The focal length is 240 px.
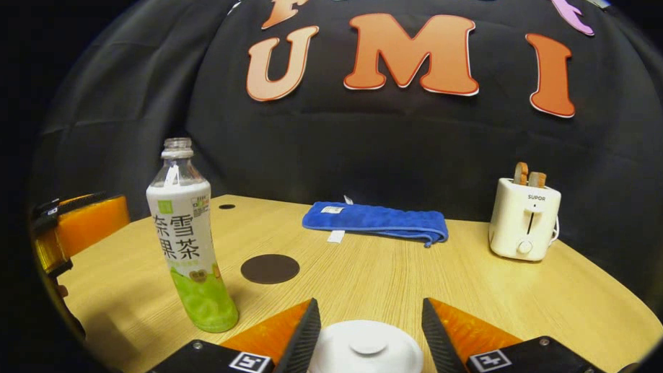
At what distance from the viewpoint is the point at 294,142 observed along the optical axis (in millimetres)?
694

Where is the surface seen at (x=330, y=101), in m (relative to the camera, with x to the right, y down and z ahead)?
(-0.009, -0.275, 0.620)

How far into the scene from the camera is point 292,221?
56.8 centimetres

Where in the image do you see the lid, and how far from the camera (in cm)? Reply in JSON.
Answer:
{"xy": [366, 361], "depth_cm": 9.4}

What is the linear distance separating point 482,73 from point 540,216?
1.411ft

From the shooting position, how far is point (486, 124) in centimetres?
46.7

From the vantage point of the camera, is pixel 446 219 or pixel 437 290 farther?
pixel 446 219

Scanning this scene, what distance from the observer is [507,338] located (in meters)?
0.06

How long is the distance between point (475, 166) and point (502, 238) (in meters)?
0.25

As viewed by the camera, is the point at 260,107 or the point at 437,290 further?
the point at 260,107

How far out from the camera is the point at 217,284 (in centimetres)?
17.3

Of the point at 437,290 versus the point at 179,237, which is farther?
the point at 437,290

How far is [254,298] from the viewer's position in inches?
9.61

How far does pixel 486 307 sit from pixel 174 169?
0.36 metres

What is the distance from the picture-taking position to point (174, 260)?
14.4 cm

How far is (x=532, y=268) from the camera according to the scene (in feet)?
0.88

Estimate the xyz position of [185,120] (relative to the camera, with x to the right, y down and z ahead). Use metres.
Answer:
(-0.551, -0.281, 0.707)

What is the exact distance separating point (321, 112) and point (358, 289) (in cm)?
54.2
